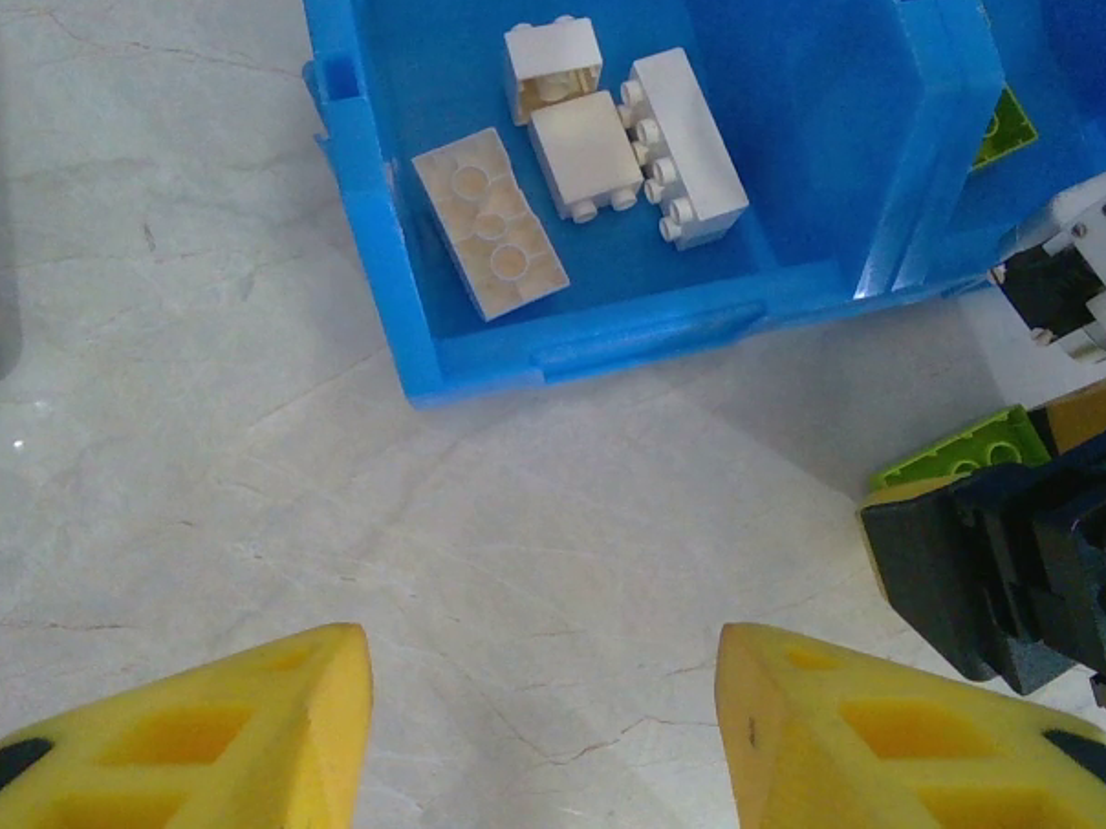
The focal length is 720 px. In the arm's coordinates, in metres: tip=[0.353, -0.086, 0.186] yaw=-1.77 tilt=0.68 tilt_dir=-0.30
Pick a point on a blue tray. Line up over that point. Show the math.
Blue tray: pixel (854, 68)
Spot straight below the gripper: (502, 593)
Gap right in the picture ≈ 0.093 m
Gap up in the picture ≈ 0.144 m
Picture right, in the arm's axes = (cos(yaw), sin(yaw)) = (cos(-1.77), sin(-1.77)) = (-0.198, -0.980)
Picture up, in the arm's axes = (-sin(yaw), cos(yaw)) = (0.980, -0.198)
Move = gap right × picture right + gap up × picture up = 0.093 × (-0.198, -0.980) + 0.144 × (0.980, -0.198) = (0.123, -0.120) m
Goal = tip + move = (0.353, -0.086) + (0.123, -0.120) = (0.476, -0.206) m
Distance to move = √(0.123² + (-0.120)²) = 0.172 m
Lined up already (within 0.02 m)? 0.172 ≥ 0.02, so no
